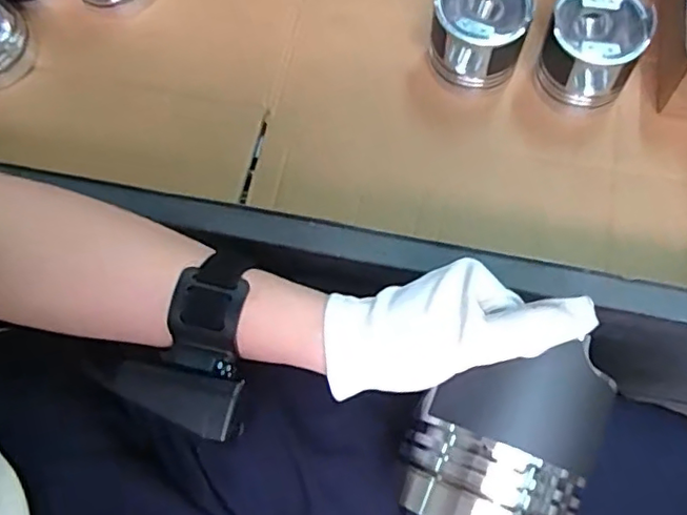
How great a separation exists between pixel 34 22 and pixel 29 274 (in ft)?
1.717

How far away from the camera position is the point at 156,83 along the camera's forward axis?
27.71 inches

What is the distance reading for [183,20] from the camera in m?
0.737

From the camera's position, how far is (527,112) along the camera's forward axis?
65.4cm

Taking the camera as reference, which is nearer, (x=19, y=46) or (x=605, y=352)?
(x=605, y=352)

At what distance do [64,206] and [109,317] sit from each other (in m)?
0.064

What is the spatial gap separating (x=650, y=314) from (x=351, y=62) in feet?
1.528

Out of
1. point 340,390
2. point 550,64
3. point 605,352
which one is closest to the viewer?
point 340,390

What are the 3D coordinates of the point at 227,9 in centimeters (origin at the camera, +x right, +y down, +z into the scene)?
(-13.3, -29.2, 74.1)

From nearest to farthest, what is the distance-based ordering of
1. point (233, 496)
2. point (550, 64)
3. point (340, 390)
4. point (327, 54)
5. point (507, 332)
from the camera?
point (507, 332)
point (340, 390)
point (233, 496)
point (550, 64)
point (327, 54)

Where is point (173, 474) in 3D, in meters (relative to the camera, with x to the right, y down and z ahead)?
(-0.102, 0.133, 0.393)

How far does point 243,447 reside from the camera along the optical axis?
0.389 m

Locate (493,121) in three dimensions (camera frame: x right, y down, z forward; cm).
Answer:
(16.7, -15.1, 65.9)

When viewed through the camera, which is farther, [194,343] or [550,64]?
[550,64]

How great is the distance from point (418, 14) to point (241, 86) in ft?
0.716

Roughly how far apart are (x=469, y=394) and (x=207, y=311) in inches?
5.46

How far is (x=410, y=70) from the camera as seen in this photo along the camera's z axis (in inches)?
27.01

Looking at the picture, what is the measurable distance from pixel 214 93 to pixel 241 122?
0.155ft

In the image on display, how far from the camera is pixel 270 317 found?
324 mm

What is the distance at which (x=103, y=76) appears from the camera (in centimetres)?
70.5

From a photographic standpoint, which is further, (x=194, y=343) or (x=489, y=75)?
(x=489, y=75)

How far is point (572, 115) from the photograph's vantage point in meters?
0.646

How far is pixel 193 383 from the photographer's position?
329mm
